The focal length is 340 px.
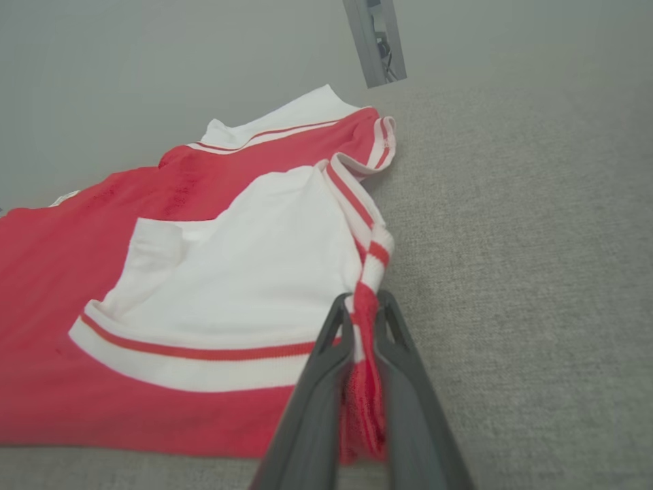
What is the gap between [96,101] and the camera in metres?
0.685

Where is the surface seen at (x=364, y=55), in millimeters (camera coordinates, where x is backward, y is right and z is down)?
(-573, 64, -313)

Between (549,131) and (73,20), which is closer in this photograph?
(549,131)

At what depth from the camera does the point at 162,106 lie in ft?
2.218

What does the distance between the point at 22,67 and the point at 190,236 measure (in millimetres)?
739

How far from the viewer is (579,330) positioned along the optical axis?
100 millimetres

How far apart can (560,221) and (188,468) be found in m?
0.171

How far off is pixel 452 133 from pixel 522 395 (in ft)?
0.520

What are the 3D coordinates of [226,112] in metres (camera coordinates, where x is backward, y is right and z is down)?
(-0.666, -0.187, -0.246)

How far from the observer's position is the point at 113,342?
148 millimetres

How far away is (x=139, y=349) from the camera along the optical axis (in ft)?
0.466

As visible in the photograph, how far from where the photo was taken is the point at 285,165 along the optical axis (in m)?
0.224

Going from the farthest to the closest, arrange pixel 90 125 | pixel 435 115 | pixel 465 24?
1. pixel 90 125
2. pixel 465 24
3. pixel 435 115

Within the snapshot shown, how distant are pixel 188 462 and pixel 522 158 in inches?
7.80

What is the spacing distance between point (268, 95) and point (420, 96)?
1.446ft

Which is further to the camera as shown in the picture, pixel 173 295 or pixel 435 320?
pixel 173 295

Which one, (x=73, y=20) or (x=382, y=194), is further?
(x=73, y=20)

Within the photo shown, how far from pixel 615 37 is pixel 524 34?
0.345 m

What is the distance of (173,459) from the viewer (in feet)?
0.389

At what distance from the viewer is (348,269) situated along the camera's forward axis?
12.0 cm

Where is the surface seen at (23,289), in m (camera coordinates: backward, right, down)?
(-0.217, -0.187, 0.028)

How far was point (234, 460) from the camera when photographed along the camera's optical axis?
4.38 inches

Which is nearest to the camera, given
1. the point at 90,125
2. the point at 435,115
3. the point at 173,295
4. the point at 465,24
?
the point at 173,295
